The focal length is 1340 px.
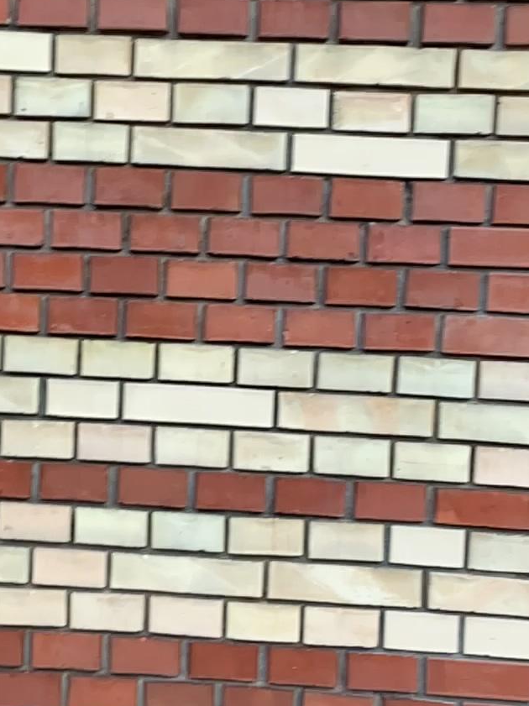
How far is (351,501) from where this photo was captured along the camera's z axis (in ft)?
7.15

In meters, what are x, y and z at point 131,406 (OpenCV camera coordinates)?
(-0.22, 0.09, 2.18)

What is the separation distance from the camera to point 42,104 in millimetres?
2153

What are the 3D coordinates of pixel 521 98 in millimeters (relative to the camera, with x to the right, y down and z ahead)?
(407, -404, 2127)

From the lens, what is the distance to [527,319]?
2.16 m

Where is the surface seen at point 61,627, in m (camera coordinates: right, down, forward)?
(-0.34, 0.45, 2.22)

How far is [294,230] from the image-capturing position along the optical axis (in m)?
2.16

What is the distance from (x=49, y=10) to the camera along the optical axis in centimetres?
214

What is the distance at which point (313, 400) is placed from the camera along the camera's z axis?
85.4 inches

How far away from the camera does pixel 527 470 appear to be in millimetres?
2180

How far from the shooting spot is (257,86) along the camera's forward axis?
84.3 inches

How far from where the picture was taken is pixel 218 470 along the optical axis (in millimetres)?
2186
